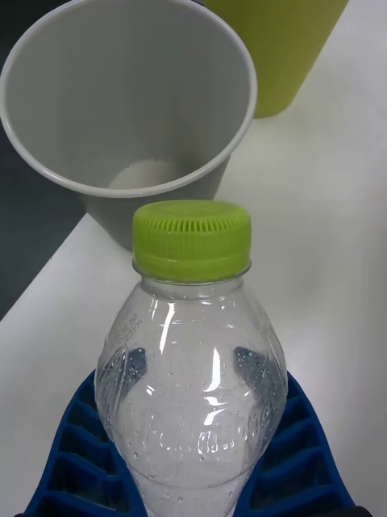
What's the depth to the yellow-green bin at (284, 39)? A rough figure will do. roughly 378 mm
